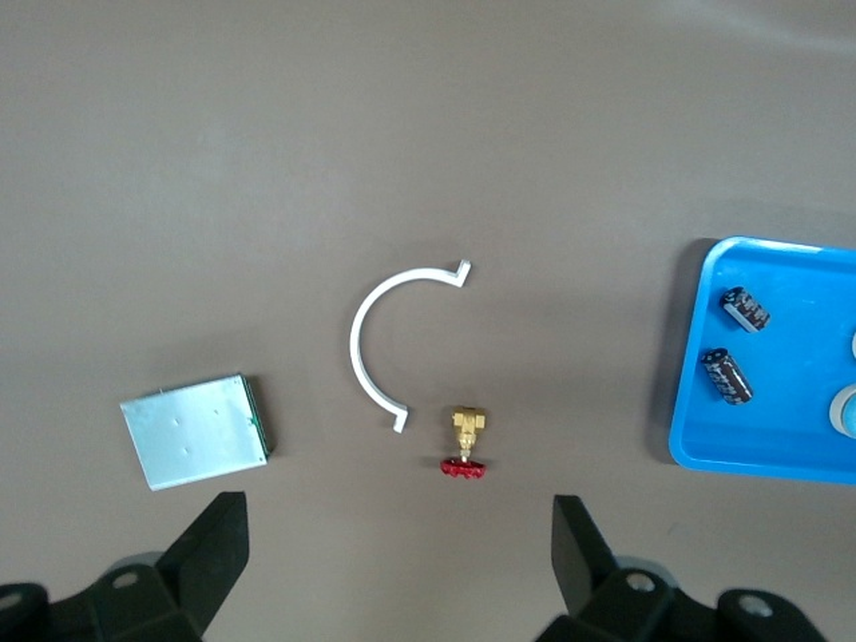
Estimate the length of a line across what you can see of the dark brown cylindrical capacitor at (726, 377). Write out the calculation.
True size ≈ 6.8 cm
Edges: (711, 351), (742, 403)
Size in pixels = √((742 − 711)² + (403 − 351)²) = 61 px
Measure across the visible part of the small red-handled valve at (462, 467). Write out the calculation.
True size ≈ 4.8 cm
Edges: (440, 465), (484, 470)
Size in pixels = √((484 − 440)² + (470 − 465)²) = 44 px
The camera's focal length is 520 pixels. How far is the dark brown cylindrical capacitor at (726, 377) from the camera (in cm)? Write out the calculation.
Distance = focal length × true size ÷ size in pixels = 520 × 6.8 ÷ 61 = 58.0 cm
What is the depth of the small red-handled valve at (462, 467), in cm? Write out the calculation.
Distance = focal length × true size ÷ size in pixels = 520 × 4.8 ÷ 44 = 56.7 cm
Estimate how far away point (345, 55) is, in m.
0.528
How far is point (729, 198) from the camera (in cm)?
56.9
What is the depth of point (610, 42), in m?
0.539
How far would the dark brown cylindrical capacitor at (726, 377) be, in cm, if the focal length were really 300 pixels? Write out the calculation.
Distance = focal length × true size ÷ size in pixels = 300 × 6.8 ÷ 61 = 33.4 cm
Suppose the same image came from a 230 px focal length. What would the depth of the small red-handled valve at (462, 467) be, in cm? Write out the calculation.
Distance = focal length × true size ÷ size in pixels = 230 × 4.8 ÷ 44 = 25.1 cm
